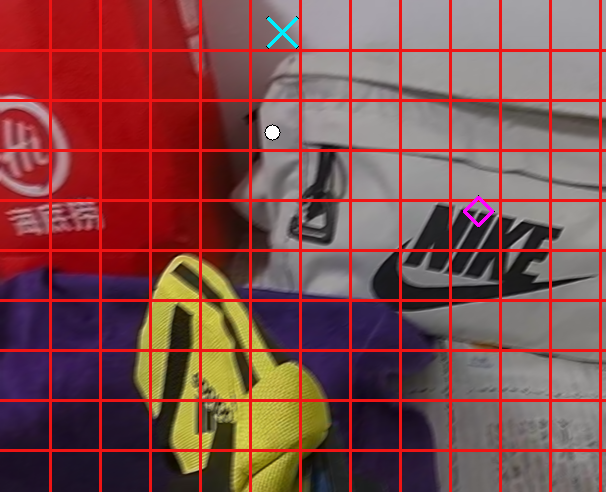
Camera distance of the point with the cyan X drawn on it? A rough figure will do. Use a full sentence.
The scene depth at the point with the cyan X drawn on it is 37 cm.
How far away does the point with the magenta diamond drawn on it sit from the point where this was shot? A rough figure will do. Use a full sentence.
The range from the camera to the point with the magenta diamond drawn on it is 27 cm.
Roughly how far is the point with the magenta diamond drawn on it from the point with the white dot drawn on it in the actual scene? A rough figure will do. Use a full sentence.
The point with the magenta diamond drawn on it and the point with the white dot drawn on it are 15 cm apart.
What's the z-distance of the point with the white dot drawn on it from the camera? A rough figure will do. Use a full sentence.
The point with the white dot drawn on it has a depth from the camera of 33 cm.
